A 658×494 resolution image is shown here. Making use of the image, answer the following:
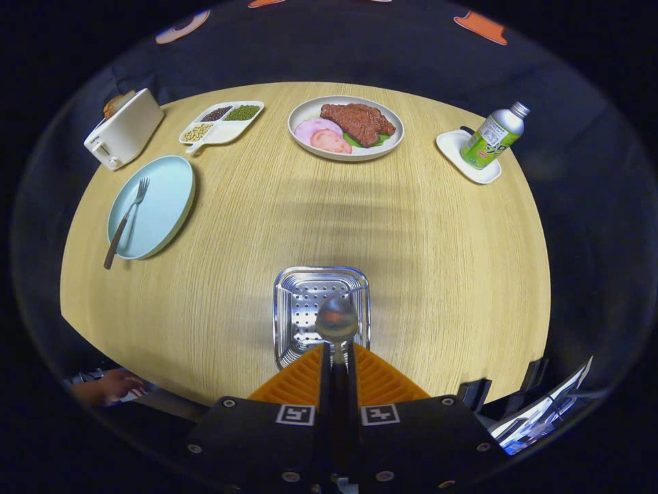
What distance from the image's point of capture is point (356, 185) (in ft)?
1.041

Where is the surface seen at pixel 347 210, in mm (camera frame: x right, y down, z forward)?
(25, -57, 304)

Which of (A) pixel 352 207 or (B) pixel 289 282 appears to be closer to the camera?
(B) pixel 289 282

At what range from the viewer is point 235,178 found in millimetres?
320

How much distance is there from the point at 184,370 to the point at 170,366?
1.23 inches

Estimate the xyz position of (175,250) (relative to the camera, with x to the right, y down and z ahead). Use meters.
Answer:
(-0.232, 0.004, 0.281)

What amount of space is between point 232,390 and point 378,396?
0.261 metres

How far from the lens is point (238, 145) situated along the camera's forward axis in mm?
344

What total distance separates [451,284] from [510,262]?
14.0 cm

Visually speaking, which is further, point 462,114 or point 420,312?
point 462,114

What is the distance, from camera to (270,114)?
0.375 meters

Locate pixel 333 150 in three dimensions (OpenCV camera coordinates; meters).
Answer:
(0.005, -0.171, 0.318)

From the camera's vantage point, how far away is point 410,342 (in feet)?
0.820

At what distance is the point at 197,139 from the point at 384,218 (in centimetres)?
39.0

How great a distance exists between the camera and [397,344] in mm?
250

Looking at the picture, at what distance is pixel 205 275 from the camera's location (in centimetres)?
27.1

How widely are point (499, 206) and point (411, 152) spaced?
0.652 feet

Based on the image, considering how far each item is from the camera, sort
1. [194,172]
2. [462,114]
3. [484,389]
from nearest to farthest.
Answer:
[484,389], [194,172], [462,114]

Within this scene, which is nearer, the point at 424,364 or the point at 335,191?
the point at 424,364

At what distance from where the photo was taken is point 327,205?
0.306m

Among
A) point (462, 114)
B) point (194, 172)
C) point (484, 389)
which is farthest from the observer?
point (462, 114)

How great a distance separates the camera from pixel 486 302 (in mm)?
267

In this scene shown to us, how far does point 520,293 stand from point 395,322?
244mm
